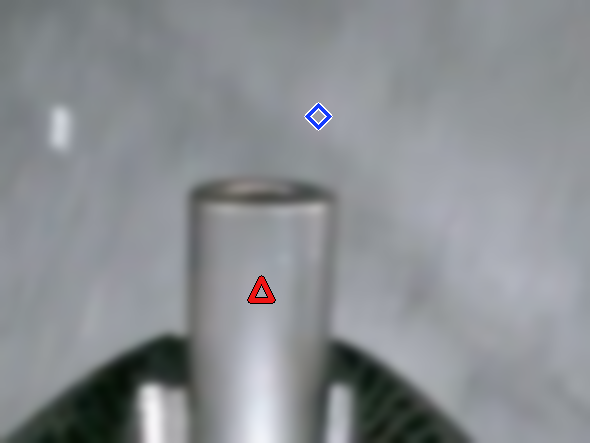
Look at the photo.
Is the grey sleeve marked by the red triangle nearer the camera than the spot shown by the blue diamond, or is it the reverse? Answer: the grey sleeve marked by the red triangle
